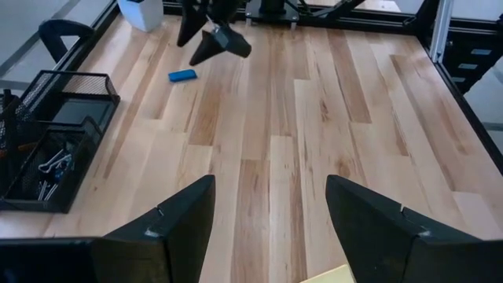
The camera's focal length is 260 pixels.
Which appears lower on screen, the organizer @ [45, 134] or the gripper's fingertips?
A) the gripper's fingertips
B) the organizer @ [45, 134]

A)

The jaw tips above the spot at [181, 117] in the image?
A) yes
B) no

B)

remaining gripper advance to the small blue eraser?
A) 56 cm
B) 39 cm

B)

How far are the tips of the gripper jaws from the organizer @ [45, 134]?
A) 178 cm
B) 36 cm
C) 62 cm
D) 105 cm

B)

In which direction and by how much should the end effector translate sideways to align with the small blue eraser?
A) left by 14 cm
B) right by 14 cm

A)

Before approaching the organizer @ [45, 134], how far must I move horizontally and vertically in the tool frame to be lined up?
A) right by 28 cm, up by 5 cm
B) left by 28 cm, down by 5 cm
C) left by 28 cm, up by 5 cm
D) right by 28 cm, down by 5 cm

B)

